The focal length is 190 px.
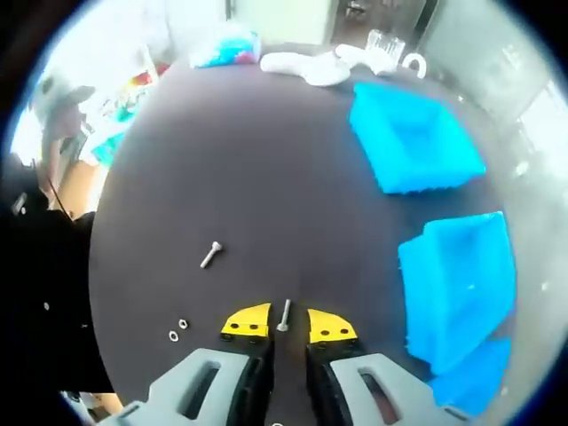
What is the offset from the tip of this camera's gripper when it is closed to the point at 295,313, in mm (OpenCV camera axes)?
(-10, 16, 2)

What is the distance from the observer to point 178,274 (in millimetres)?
132

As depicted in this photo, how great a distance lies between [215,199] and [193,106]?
161mm

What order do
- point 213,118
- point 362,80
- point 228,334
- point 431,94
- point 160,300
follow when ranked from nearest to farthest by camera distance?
point 228,334, point 160,300, point 213,118, point 362,80, point 431,94

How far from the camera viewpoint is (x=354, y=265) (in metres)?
0.14

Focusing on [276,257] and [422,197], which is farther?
[422,197]

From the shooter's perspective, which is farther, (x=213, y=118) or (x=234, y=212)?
(x=213, y=118)

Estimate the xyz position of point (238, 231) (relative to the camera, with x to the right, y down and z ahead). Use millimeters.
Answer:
(-45, 10, 148)

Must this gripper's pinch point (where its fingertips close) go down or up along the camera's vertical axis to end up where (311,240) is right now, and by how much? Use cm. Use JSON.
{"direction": "up", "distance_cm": 3.8}

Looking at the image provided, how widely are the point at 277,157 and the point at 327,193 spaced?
5.9 centimetres

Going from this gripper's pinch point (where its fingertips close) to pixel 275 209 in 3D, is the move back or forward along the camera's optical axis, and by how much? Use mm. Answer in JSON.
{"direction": "forward", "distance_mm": 28}

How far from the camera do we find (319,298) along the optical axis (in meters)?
0.13

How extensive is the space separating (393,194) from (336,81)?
175 mm

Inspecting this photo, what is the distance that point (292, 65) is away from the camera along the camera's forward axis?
0.701 ft

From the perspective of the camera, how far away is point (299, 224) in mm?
153

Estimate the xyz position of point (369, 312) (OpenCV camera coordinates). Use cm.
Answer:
(6.1, 7.6, 13.2)

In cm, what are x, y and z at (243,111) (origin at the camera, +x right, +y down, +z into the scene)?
(-6.2, -13.1, 19.5)

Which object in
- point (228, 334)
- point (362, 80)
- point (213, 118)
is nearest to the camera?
point (228, 334)

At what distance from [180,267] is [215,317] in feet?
0.17

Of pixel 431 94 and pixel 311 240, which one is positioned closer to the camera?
pixel 311 240

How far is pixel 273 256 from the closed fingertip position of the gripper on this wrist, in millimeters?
41

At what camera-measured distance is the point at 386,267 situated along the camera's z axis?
0.14 m

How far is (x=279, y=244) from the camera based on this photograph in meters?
0.15

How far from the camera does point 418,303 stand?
0.385 ft

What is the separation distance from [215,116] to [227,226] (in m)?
0.14

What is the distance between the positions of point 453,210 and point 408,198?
7.8 centimetres

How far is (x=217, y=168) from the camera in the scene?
0.545 feet
